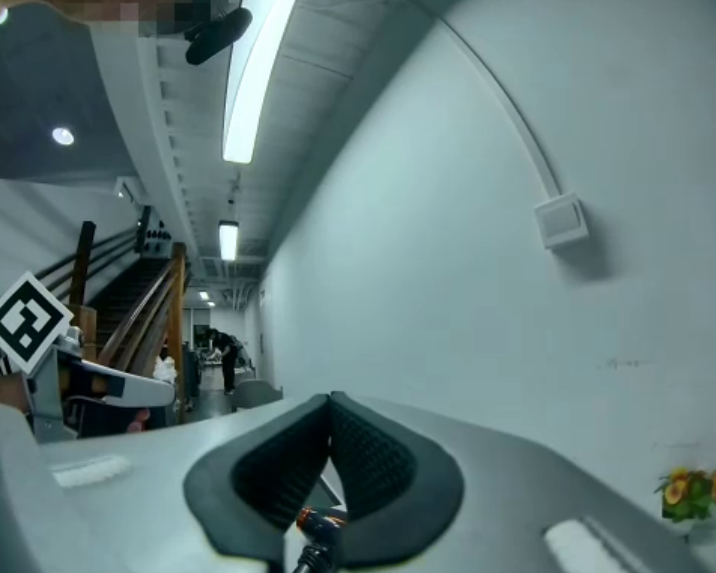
Find out if the spot at pixel (242, 281) is farther than 2 m from the camera
A) No
B) Yes
-> B
From where the camera is, is the spot at pixel (251, 200) the more distant one compared to the spot at pixel (512, 306)?
A) Yes
B) No
-> A
checking depth order, the spot at pixel (316, 288) or the spot at pixel (175, 206) nearer the camera?
A) the spot at pixel (316, 288)
B) the spot at pixel (175, 206)
-> A
How much distance separates the camera from the spot at pixel (300, 203)?
A) 3.4 m
B) 1.8 m
-> B
How far does the spot at pixel (175, 206) sit from the spot at pixel (415, 328)?
A) 4.9 m
B) 10.2 m
C) 2.3 m
D) 21.3 m
-> C
What's the distance from my viewpoint to the spot at pixel (415, 328)?
A) 0.7 m
B) 1.2 m
-> A
Let me check the distance from the spot at pixel (316, 288) to the spot at pixel (512, 306).
A) 1.2 m
B) 0.8 m
C) 1.8 m
D) 2.7 m
-> A
Any idea how far the spot at pixel (251, 200) is from the spot at pixel (300, 203)?
A) 0.7 m
B) 1.1 m
-> A
